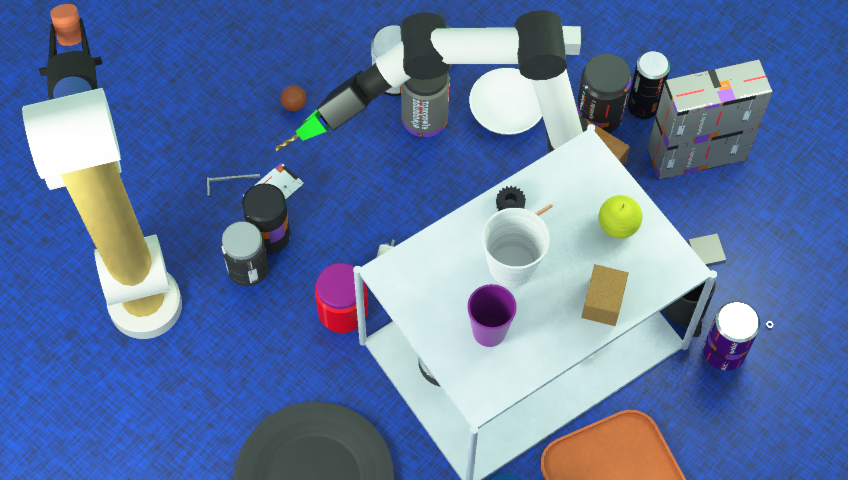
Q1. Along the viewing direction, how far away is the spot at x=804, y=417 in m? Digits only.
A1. 2.4

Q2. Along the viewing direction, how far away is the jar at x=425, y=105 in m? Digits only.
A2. 2.6

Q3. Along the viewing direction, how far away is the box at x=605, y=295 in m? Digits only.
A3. 2.2

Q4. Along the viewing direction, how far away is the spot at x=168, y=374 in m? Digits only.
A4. 2.5

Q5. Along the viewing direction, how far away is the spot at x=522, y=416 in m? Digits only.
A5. 2.4

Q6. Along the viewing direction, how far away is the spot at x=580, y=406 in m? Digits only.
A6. 2.4

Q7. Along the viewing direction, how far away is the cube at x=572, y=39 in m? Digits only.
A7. 2.7

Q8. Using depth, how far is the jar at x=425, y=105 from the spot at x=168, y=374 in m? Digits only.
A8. 0.6

